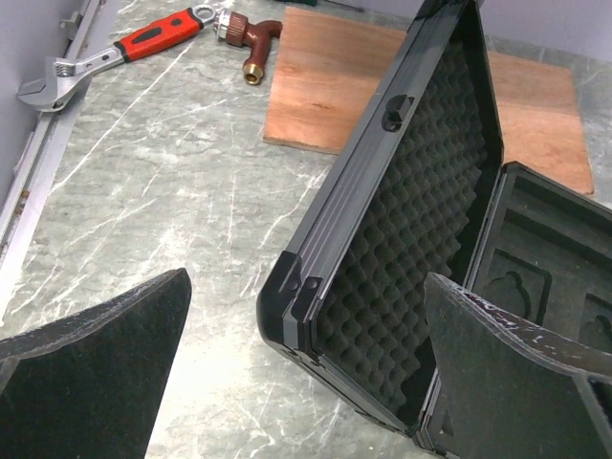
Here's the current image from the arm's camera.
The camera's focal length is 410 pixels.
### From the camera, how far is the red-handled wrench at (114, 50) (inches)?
The depth is 20 inches.

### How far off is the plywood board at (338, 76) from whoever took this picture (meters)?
I'd estimate 0.54 meters.

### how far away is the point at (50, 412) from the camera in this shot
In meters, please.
It's about 0.08 meters away.

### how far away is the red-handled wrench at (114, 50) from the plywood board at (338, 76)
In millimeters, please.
~277 millimeters

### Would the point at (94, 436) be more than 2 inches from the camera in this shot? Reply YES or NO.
YES

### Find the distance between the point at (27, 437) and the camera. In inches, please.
Its depth is about 3 inches.

